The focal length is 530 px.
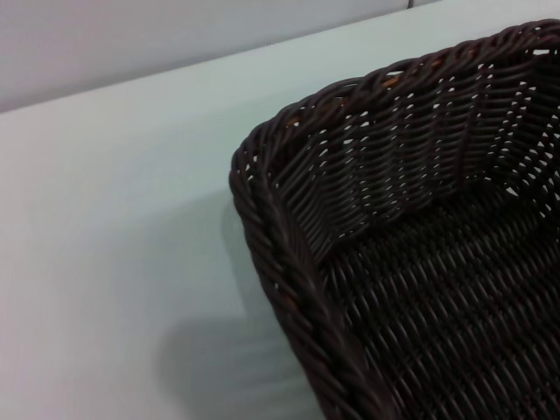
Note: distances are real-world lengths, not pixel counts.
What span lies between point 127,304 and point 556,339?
24.1 centimetres

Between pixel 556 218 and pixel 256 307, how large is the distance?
0.195 metres

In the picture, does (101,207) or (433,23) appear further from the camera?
(433,23)

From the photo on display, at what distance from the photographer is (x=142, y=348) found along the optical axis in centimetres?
29.0

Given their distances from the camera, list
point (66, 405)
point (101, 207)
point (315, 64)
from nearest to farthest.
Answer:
point (66, 405) → point (101, 207) → point (315, 64)

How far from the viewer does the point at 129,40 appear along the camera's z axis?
14.62 inches

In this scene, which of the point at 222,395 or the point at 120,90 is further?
the point at 120,90

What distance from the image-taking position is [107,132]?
367 millimetres

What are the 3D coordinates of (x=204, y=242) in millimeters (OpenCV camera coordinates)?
(-42, 18, 320)

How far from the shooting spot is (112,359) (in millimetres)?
286

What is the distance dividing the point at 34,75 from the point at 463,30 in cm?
32.1

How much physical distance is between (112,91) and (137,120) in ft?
0.118

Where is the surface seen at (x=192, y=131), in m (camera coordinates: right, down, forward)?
(-0.057, -0.056, 0.369)

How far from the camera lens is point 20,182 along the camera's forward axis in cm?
34.3

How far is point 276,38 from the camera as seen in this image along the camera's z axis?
0.419 metres

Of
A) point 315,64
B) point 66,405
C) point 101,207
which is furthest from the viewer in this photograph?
point 315,64

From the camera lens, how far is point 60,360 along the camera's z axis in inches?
11.25

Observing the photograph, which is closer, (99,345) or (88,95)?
(99,345)

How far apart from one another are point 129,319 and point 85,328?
0.93 inches

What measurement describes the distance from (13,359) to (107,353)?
1.94 inches

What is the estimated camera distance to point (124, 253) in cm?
31.5

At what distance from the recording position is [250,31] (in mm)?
404

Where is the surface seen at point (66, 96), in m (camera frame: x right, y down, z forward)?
(-0.149, -0.083, 0.387)
